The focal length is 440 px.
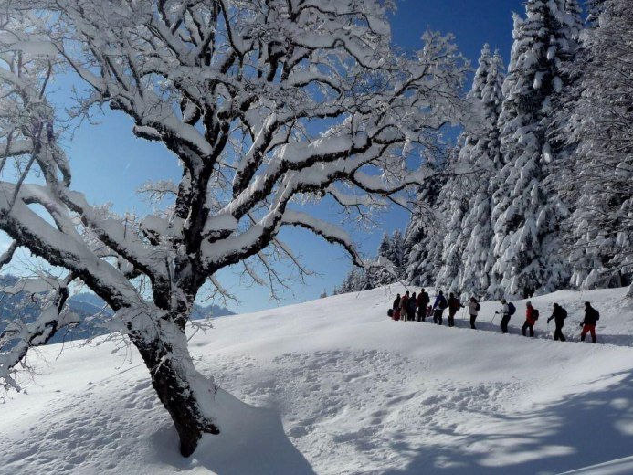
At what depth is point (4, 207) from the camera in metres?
6.81

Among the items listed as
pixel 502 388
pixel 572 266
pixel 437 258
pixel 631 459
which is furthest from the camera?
pixel 437 258

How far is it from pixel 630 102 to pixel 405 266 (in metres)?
31.4

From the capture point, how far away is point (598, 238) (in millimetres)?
17803

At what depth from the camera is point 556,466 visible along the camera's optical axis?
18.3ft

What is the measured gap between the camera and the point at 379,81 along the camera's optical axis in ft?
28.1

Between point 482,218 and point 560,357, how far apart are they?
18.1m

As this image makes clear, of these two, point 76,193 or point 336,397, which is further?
point 336,397

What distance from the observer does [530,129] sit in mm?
25006

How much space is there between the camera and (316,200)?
1111 cm

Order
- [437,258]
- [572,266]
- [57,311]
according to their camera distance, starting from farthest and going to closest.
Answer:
[437,258] → [572,266] → [57,311]

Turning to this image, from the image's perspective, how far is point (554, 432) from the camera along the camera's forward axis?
6.80m

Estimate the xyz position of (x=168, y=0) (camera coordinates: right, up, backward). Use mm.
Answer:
(-2653, 4238, -7779)

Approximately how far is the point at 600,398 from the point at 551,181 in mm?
16285

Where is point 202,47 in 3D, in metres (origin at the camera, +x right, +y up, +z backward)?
(-2.05, 3.41, -7.82)

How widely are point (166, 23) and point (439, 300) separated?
575 inches

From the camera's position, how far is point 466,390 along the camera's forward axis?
34.5ft

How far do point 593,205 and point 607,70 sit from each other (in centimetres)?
502

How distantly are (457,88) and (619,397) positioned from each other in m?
6.01

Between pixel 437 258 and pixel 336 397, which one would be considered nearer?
pixel 336 397

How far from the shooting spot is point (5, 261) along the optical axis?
26.6ft

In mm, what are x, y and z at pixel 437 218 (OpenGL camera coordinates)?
(2677, 416, -10038)

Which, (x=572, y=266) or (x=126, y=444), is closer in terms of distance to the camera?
(x=126, y=444)
